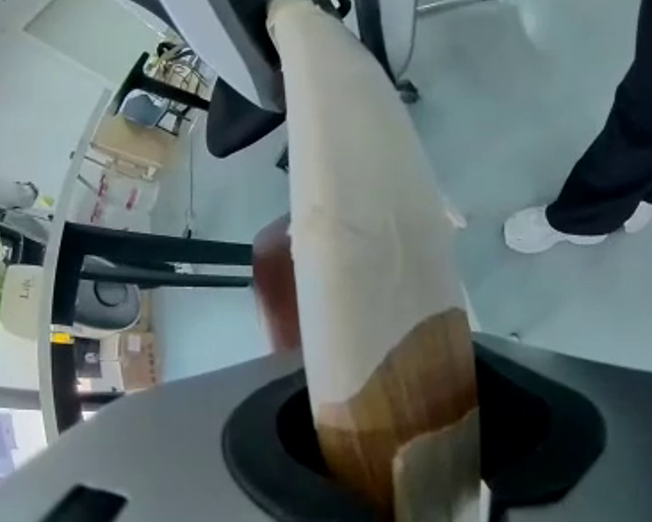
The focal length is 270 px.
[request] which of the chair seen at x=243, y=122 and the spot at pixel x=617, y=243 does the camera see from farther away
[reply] chair seen at x=243, y=122
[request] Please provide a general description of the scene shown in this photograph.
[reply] The photograph shows an indoor room with a pale floor, viewed at a tilted angle. A long, pale object with a brown section extends through the centre of the view, in front of dark-framed furniture and cardboard boxes on the left. On the right, the lower legs of a person in dark trousers and white shoes are visible.
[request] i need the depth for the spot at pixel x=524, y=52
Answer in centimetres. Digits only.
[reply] 52.6
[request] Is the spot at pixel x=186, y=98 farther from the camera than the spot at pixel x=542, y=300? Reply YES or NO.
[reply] YES
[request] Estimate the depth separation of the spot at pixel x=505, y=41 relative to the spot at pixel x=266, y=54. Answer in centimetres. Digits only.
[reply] 48.2
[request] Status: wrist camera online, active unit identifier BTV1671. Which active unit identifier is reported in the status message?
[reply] BTV1671
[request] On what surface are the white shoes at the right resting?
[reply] On the pale floor.
